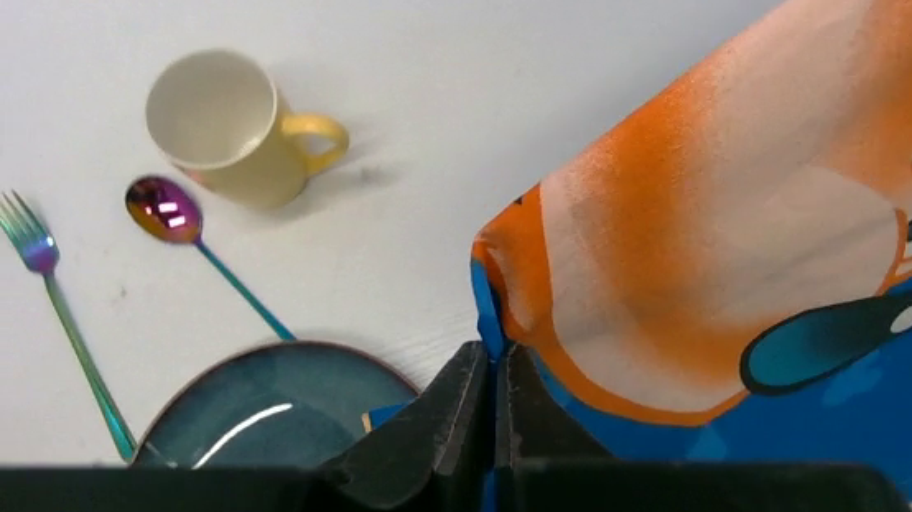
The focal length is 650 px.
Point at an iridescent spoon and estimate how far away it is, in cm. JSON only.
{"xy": [165, 209], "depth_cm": 44.5}
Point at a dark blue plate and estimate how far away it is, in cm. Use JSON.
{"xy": [265, 410], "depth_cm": 42.5}
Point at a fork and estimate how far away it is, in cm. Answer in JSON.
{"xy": [50, 288], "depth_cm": 45.1}
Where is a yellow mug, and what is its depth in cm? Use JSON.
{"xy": [223, 124], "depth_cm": 40.9}
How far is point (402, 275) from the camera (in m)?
0.46
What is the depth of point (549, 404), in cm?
10.3
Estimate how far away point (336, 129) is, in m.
0.40
